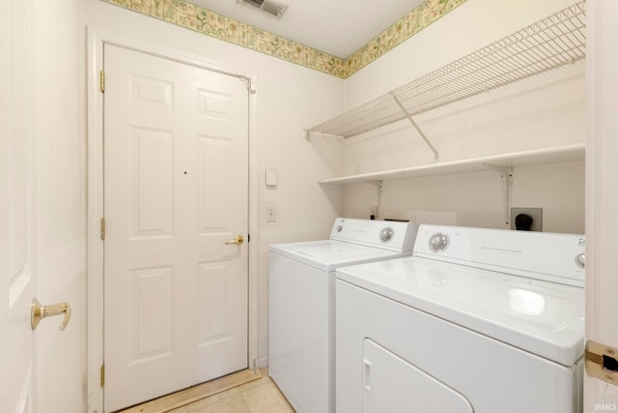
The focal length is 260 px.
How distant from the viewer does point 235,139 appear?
73.7 inches

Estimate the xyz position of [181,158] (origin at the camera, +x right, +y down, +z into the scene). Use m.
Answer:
(-0.83, -0.31, 1.69)

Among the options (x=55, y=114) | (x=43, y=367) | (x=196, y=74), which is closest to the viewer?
(x=43, y=367)

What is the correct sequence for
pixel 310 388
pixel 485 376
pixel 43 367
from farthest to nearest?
pixel 310 388 > pixel 43 367 > pixel 485 376

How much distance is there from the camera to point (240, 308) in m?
1.89

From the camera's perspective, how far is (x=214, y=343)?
1.80 meters

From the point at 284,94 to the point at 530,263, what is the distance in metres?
1.87

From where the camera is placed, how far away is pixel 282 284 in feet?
5.50

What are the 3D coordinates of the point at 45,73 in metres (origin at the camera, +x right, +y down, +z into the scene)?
(-0.97, -0.49, 0.97)

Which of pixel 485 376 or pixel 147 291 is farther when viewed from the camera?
pixel 147 291

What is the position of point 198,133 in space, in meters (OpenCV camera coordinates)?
(-0.74, -0.48, 1.75)

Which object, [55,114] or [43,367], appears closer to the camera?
[43,367]

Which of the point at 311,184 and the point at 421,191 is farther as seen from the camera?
the point at 311,184

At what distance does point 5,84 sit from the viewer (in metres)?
0.47

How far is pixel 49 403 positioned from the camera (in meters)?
0.91

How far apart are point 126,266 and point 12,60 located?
1.32 m

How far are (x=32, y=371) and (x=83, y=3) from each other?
1808 millimetres

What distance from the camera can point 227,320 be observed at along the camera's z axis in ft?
6.05

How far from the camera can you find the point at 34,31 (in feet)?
2.74

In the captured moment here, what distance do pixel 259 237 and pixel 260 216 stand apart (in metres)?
0.16

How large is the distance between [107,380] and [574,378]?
206cm

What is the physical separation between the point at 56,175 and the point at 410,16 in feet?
7.26

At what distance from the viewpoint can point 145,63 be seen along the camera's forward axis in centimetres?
159
